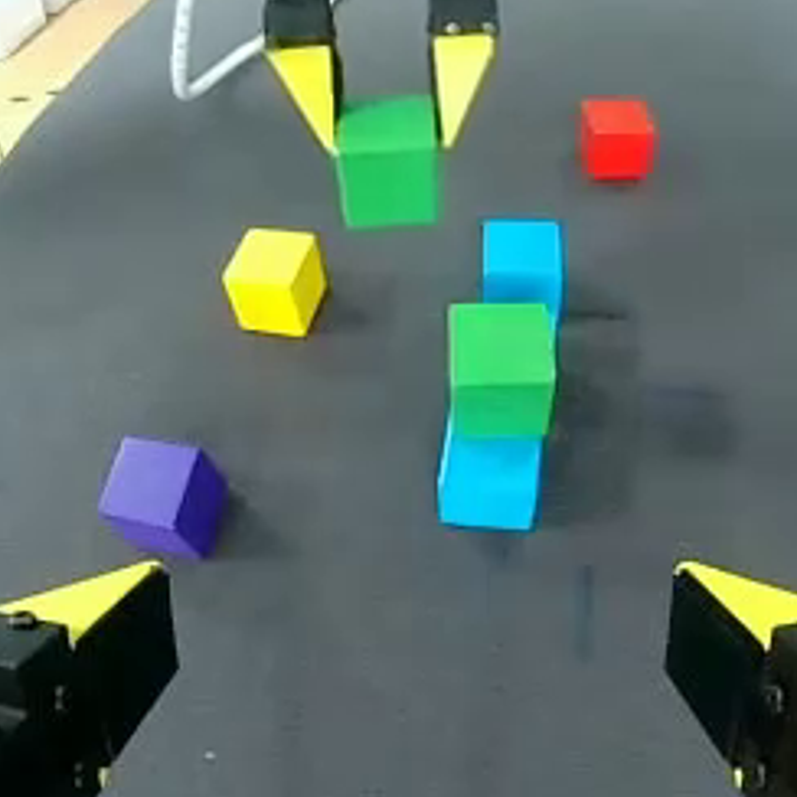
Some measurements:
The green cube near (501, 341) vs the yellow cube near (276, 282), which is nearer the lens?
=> The green cube
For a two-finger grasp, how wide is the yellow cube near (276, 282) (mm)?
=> 41 mm
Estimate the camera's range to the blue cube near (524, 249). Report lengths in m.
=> 0.264 m
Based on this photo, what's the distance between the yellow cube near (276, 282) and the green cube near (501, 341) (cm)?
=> 10.5 cm
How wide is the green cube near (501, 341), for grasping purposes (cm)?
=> 2.8 cm
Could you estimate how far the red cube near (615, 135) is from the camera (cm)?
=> 31.9 cm
